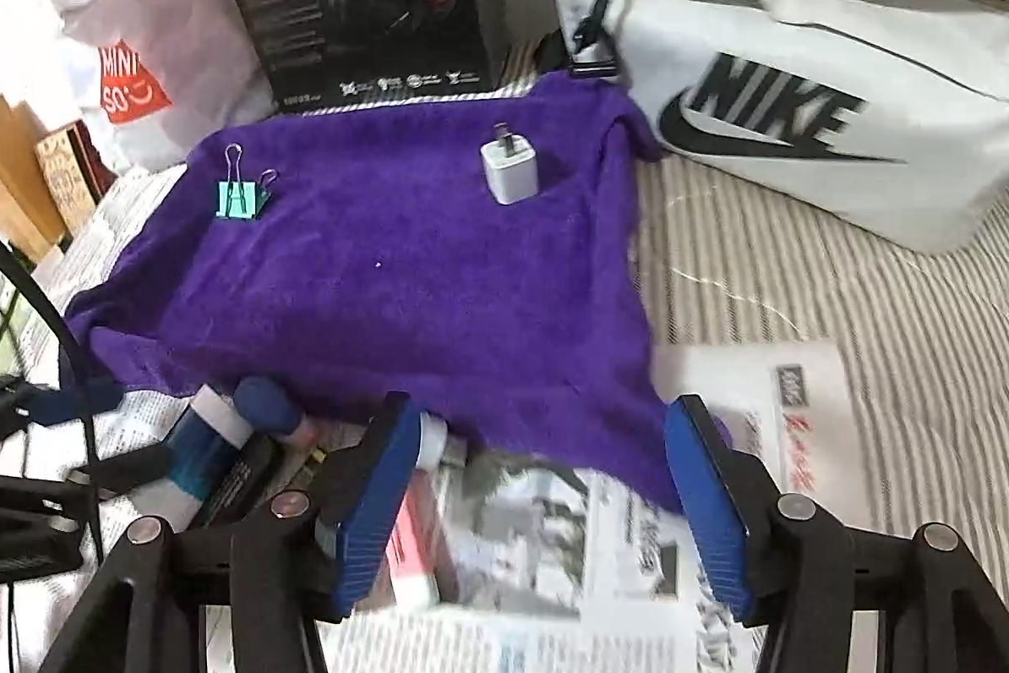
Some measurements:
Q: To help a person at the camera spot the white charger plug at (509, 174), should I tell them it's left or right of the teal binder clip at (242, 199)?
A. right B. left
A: A
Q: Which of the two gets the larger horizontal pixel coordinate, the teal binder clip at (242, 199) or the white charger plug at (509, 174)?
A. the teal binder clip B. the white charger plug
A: B
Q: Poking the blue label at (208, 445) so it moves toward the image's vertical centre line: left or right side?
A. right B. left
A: B
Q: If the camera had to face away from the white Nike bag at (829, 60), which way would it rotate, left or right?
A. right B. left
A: B
